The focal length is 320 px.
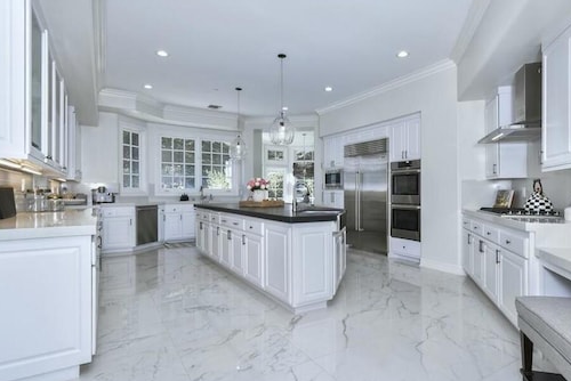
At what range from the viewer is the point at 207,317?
2837 millimetres

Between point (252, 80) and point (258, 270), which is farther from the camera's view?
point (252, 80)

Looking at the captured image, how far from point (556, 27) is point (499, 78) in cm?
108

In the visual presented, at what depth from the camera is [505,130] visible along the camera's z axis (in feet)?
9.79

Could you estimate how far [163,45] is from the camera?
406 centimetres

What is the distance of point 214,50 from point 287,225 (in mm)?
2585

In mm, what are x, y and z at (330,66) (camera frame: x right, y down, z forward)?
(641, -1695, 4533)

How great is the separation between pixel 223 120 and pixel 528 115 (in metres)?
5.79

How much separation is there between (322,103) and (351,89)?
906 millimetres

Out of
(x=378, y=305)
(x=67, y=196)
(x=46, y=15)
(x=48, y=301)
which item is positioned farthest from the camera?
(x=67, y=196)

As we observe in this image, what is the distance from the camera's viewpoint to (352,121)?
5.84m

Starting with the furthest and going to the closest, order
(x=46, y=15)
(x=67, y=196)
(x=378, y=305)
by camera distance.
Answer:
1. (x=67, y=196)
2. (x=378, y=305)
3. (x=46, y=15)

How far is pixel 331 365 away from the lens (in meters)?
1.97

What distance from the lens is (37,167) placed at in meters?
2.95

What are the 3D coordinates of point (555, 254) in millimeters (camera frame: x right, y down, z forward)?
(1584, 379, 1766)

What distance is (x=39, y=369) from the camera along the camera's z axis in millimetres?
1815

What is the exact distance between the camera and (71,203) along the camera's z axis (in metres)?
5.24

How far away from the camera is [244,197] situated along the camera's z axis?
728 centimetres

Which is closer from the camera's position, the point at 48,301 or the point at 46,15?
the point at 48,301

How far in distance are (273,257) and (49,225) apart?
1.69 m

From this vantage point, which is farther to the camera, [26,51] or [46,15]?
[46,15]

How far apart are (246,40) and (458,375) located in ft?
12.4

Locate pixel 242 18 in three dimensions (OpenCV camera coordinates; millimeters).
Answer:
(-416, -1728, 3425)
